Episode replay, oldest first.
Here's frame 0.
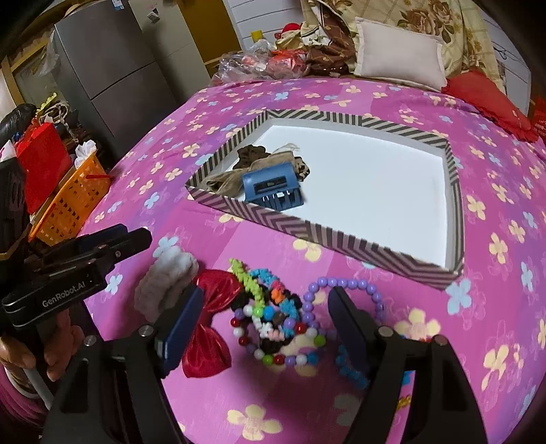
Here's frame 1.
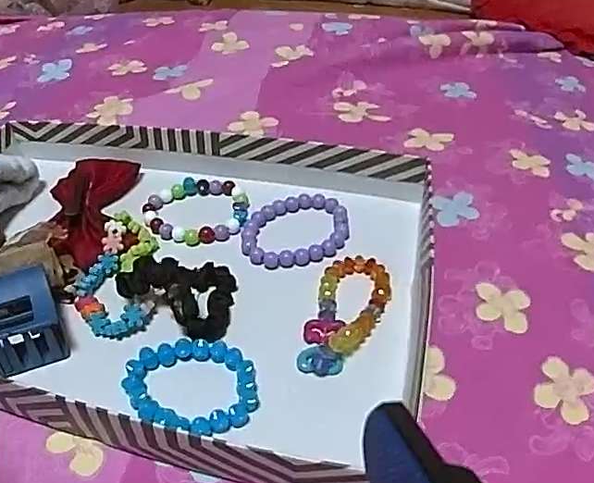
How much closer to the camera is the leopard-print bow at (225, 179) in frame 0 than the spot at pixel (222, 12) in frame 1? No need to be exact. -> 18in.
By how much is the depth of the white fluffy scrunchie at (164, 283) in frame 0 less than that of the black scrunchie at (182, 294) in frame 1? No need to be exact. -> 4in.
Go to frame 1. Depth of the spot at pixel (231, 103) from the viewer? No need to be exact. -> 19in.
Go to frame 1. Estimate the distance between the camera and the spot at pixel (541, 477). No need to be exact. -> 9in.
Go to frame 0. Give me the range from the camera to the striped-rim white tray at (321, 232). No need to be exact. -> 7in.
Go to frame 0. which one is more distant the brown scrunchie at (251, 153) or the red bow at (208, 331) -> The brown scrunchie.
